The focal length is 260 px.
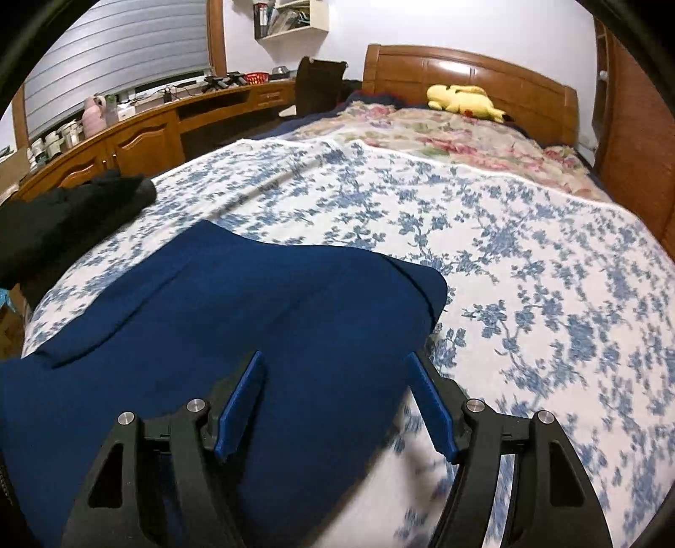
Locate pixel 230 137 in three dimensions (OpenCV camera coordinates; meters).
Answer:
(-0.598, -0.843, 1.196)

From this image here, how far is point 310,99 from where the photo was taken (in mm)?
1005

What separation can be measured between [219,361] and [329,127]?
0.837m

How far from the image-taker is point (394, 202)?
287 mm

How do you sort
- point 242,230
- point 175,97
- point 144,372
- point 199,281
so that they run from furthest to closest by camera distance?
point 175,97, point 242,230, point 199,281, point 144,372

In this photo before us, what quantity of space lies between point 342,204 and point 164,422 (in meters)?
0.269

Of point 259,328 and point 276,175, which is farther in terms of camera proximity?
point 276,175

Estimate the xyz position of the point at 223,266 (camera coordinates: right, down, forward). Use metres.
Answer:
(-0.087, -0.016, 0.186)

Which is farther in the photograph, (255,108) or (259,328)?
(255,108)

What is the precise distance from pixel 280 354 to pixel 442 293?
0.107 metres

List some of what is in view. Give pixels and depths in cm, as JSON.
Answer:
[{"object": "blue garment", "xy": [220, 312], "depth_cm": 15.1}, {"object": "long wooden desk", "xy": [139, 131], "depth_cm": 71.8}, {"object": "flowery sheet", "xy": [527, 261], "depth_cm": 20.2}]

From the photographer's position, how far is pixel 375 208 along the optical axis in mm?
277

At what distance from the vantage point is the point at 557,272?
188mm

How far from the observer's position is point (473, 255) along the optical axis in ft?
0.694

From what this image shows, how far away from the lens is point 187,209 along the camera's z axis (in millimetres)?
299

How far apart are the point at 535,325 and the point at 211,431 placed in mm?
205

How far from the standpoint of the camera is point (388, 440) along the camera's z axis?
0.358ft

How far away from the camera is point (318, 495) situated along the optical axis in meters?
0.080
